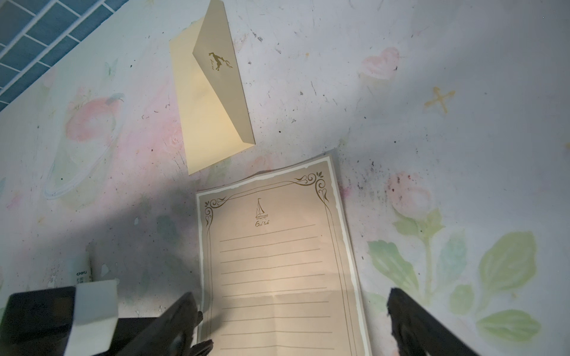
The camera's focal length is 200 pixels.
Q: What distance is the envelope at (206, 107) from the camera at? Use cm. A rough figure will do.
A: About 29 cm
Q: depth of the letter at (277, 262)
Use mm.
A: About 228 mm
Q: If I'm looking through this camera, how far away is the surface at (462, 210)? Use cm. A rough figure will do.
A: About 18 cm
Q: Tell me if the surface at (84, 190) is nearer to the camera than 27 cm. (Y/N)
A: N
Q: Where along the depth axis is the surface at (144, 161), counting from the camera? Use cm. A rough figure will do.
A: About 32 cm
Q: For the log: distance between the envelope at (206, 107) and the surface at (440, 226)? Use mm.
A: About 311 mm
